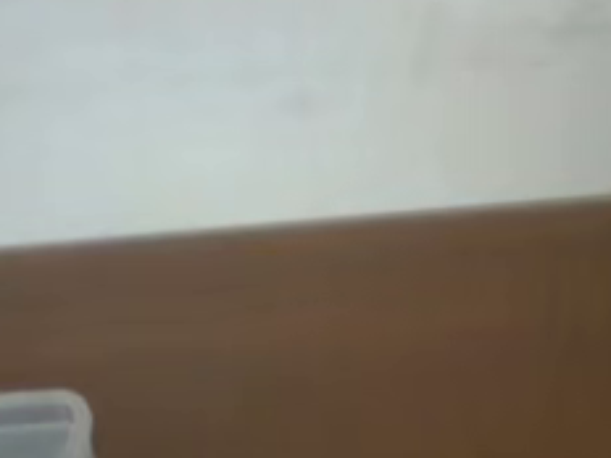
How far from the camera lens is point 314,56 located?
0.60m

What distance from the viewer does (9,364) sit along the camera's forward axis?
1.923 ft

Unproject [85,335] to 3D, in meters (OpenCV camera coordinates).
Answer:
(-0.144, 0.073, 0.597)

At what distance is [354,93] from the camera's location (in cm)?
61.2

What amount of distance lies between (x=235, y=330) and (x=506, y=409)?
19.4 centimetres

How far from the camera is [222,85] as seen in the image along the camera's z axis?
0.62 m

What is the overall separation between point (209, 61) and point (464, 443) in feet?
1.04

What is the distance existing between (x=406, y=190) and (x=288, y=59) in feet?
0.43

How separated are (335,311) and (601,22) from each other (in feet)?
0.87

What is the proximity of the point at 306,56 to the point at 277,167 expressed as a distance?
0.09 meters

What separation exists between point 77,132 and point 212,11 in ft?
0.46

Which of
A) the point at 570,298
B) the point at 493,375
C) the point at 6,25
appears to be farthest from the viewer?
the point at 6,25

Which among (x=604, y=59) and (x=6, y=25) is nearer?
(x=604, y=59)

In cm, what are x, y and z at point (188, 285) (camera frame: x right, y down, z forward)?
(-8.1, 4.2, 62.9)

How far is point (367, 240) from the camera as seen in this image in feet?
2.09

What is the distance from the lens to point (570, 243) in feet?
1.95

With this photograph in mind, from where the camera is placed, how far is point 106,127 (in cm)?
64.9

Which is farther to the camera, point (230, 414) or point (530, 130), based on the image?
point (530, 130)

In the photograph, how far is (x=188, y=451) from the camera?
48.8 cm

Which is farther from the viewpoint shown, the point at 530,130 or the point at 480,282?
the point at 530,130

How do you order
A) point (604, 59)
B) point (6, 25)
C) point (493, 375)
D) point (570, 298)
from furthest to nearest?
point (6, 25) > point (604, 59) > point (570, 298) > point (493, 375)

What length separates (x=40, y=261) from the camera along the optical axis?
2.269ft

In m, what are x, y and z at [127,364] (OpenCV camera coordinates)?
(-0.111, 0.088, 0.564)
